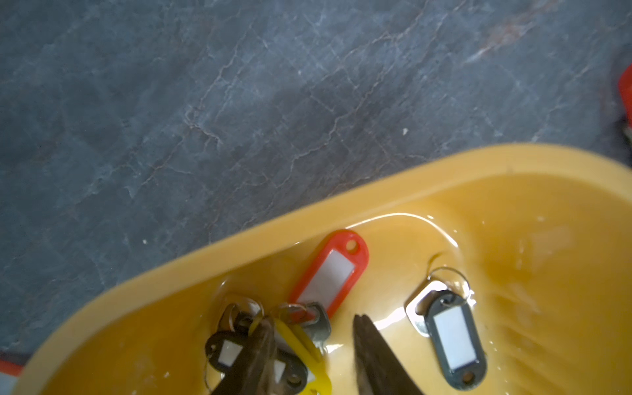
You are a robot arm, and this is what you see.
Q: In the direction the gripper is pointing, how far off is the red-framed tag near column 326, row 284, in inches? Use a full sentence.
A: Ignoring sideways offset, the red-framed tag near column 326, row 284 is ahead of the fingertips along the tool axis by 0.6 inches.
